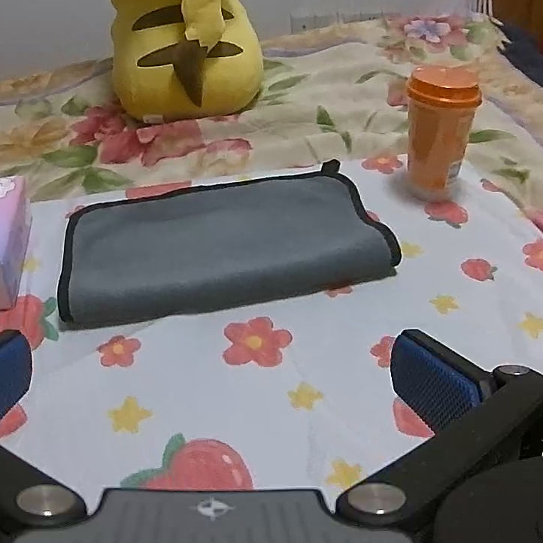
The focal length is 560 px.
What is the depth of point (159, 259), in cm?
50.3
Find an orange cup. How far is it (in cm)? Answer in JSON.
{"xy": [445, 97], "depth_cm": 51.7}
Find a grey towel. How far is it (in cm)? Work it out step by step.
Position in the image: (195, 250)
Endpoints: (61, 275), (371, 218)
Size in pixels = sqrt((371 - 61)**2 + (275 - 218)**2) = 315 px
Actual size ~ 30.1 cm
Distance from the camera = focal length * actual size / size in pixels = 560 * 30.1 / 315 = 53.5 cm
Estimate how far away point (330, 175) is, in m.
0.62
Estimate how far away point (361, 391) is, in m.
0.38
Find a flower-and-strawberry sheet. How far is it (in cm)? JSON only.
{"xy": [525, 263], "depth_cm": 48.2}
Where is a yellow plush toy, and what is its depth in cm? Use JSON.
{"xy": [186, 50], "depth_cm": 75.4}
